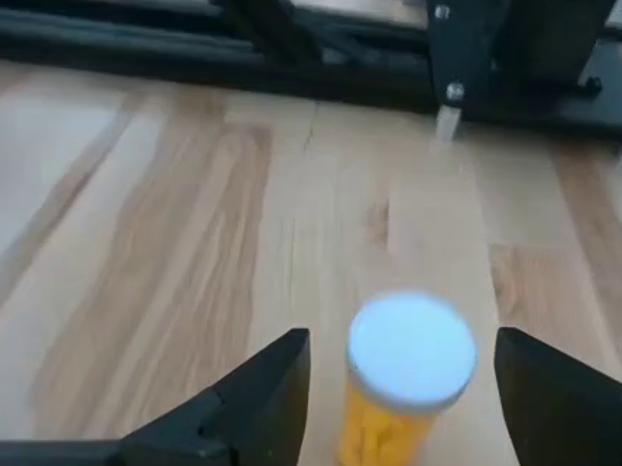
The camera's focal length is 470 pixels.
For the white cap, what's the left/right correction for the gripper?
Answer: right: 0.3 cm
